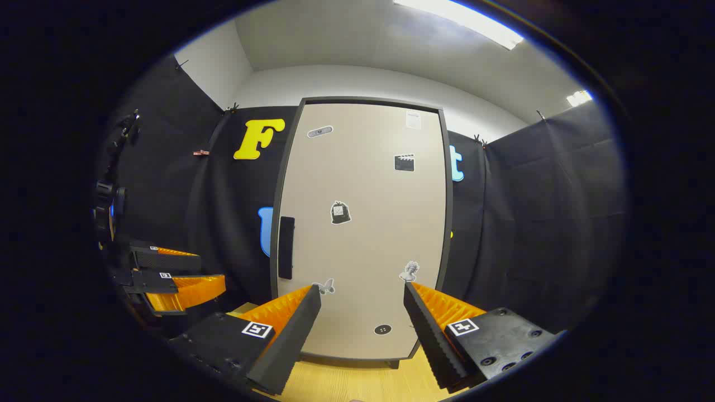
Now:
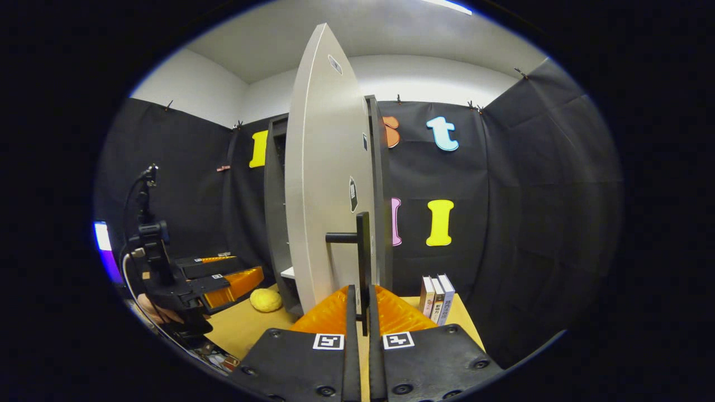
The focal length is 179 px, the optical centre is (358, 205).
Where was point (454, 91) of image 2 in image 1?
[460, 122]
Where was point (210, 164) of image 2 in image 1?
[189, 144]
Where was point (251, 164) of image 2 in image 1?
[237, 155]
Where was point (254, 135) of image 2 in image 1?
[249, 122]
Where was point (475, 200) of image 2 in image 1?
[467, 229]
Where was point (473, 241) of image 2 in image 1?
[461, 268]
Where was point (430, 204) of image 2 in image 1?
hidden
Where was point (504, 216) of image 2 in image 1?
[492, 246]
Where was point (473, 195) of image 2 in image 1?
[466, 224]
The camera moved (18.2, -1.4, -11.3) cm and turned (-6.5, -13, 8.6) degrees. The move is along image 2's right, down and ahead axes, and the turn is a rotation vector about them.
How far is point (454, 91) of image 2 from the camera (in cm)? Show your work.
Same point in image 1: (460, 122)
Lens distortion: too large to triangulate
Depth ≈ 90.5 cm
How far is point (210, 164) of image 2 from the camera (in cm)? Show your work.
Same point in image 1: (189, 144)
Lens distortion: too large to triangulate
Depth ≈ 88.4 cm
